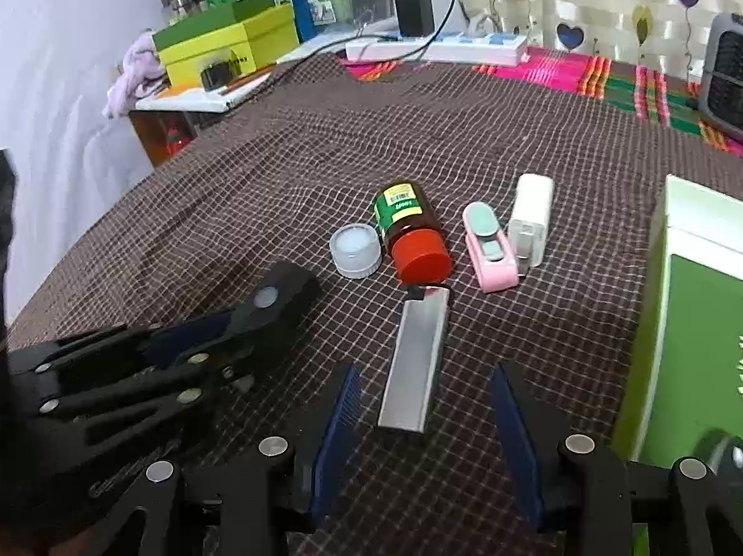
> Give a pixel on the white power strip, and its distance along the optical axis in cm.
(437, 48), 44.8 cm
> At which pixel can you see the brown bottle, and how far away, in cm?
(408, 228), 19.4 cm
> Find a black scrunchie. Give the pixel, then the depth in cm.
The camera can't see the black scrunchie from here.
> Find a silver metal bar and give the pixel.
(413, 362)
